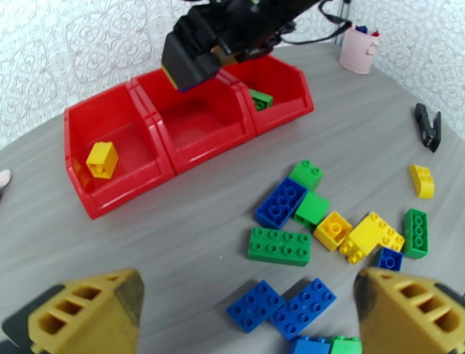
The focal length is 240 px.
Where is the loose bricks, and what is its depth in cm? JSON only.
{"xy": [279, 245], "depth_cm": 24.0}
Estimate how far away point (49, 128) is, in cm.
37.8
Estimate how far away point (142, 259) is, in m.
0.238
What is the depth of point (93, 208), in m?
0.235
